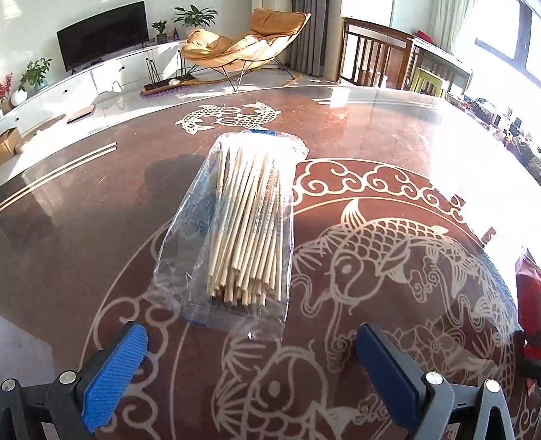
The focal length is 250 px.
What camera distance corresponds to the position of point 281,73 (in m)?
2.064

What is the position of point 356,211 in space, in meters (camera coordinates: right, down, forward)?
(0.061, -0.007, 0.169)

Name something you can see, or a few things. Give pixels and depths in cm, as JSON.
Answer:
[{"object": "round table", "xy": [397, 142], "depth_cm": 25.5}]

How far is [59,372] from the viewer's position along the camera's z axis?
0.077 m

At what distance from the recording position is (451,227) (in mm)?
170

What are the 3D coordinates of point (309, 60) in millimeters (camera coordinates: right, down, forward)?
(411, -1576, 2062)

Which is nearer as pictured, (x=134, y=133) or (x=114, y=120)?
(x=134, y=133)

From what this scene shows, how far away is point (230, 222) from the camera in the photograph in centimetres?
12.9

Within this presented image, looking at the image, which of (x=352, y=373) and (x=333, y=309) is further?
(x=333, y=309)

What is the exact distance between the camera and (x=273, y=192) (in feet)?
0.469

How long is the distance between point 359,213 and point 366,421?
131mm

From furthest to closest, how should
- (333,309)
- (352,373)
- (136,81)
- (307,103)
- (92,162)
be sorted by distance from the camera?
1. (136,81)
2. (307,103)
3. (92,162)
4. (333,309)
5. (352,373)

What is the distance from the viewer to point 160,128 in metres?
0.243

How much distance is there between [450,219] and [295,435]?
201 millimetres

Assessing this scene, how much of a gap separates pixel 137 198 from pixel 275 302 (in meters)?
0.125

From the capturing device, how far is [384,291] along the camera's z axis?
128mm

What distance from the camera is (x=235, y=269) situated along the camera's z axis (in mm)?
117

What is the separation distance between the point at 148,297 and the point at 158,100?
191.5 centimetres
